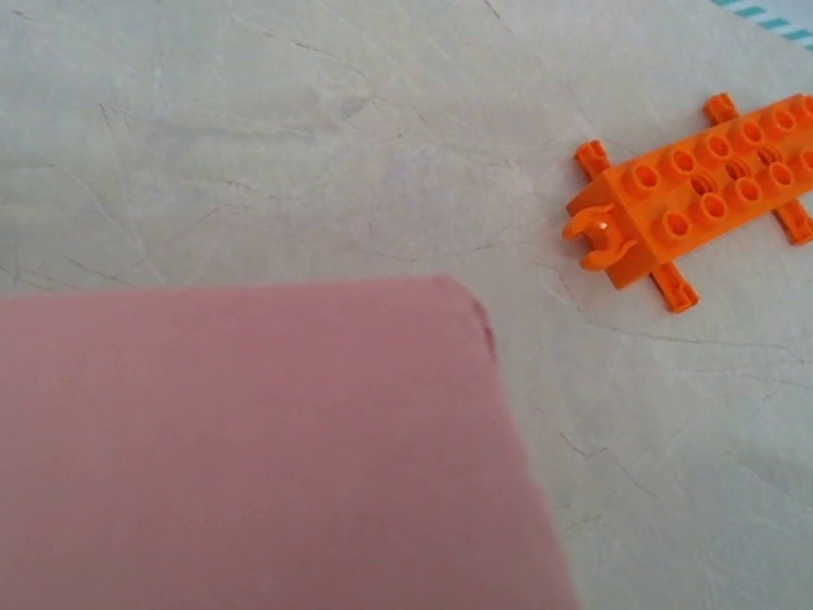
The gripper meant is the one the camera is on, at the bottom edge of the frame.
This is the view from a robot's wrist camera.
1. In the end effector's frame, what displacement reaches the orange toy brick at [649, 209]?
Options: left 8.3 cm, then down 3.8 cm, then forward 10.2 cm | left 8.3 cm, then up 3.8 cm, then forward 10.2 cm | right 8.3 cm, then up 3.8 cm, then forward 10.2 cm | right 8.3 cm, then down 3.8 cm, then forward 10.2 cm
right 8.3 cm, then up 3.8 cm, then forward 10.2 cm
